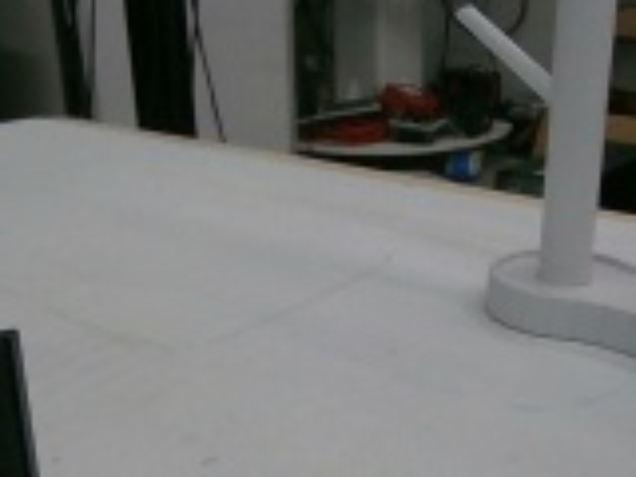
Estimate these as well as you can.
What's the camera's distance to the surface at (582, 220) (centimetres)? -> 31.5 centimetres
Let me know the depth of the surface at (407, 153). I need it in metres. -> 2.935 metres
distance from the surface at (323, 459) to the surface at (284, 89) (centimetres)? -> 252.4 centimetres
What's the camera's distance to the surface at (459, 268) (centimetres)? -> 37.9 centimetres
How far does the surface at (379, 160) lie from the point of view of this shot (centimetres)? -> 292.0 centimetres
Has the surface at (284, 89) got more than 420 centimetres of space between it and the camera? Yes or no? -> No
